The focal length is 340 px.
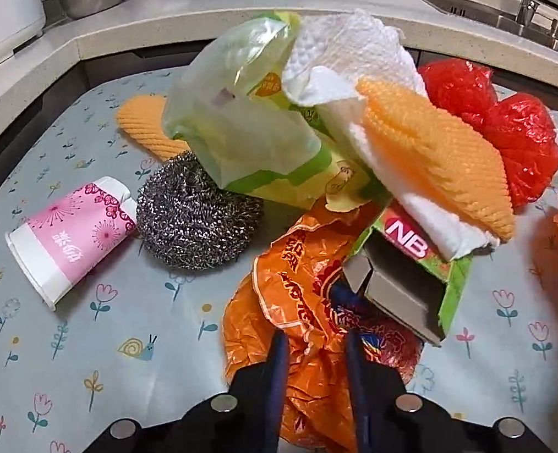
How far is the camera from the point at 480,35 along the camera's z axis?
0.350m

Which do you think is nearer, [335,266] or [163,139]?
[335,266]

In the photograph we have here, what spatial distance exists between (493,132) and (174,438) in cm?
25.4

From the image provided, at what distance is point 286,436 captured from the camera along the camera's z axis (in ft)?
0.397

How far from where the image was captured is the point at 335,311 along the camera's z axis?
0.419 ft

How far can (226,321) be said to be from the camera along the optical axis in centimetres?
13.5

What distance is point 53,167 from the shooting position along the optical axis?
27.9 cm

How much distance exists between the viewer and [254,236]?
0.655ft

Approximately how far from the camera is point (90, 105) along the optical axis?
368 mm

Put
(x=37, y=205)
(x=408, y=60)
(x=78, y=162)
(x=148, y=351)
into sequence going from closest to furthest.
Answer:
1. (x=148, y=351)
2. (x=408, y=60)
3. (x=37, y=205)
4. (x=78, y=162)

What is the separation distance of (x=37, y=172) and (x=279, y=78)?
29.3 cm

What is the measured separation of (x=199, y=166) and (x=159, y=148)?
3.78 inches

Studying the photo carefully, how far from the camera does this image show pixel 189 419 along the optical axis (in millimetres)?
70

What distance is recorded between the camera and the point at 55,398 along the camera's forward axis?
135mm

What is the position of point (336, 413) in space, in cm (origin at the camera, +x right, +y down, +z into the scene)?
(2.0, 7.0, 11.1)

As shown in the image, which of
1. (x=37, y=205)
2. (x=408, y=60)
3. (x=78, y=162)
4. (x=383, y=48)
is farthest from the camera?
(x=78, y=162)

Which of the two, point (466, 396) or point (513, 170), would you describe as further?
point (513, 170)

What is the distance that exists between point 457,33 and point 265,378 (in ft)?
1.538

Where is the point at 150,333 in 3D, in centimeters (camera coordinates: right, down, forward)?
(-6.8, 5.4, 16.1)

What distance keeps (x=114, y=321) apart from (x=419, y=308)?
154mm

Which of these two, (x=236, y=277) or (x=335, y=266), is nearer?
(x=335, y=266)

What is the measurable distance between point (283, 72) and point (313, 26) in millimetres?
46

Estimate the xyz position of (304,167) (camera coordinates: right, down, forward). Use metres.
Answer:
(0.011, -0.025, 0.143)
